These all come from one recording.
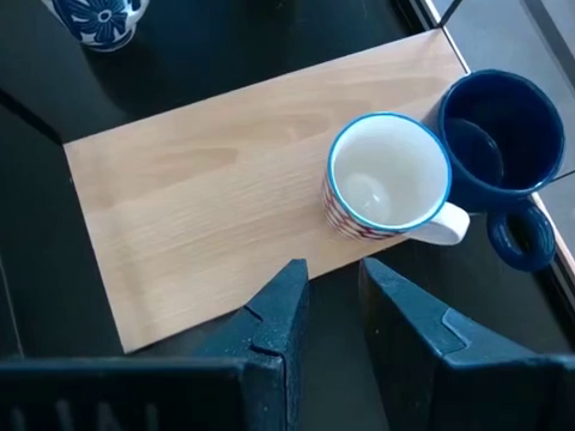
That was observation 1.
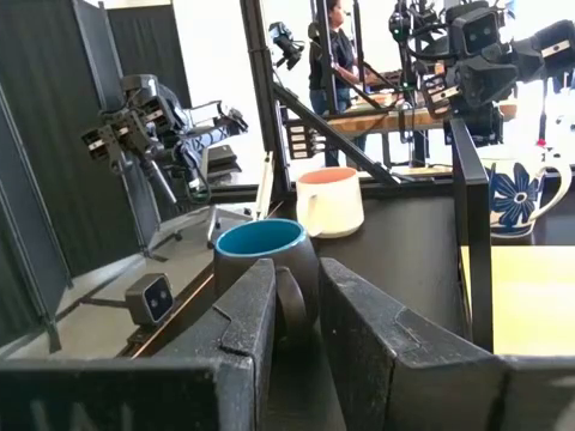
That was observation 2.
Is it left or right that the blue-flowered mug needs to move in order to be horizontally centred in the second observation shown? left
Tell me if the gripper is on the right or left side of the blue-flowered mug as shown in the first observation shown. right
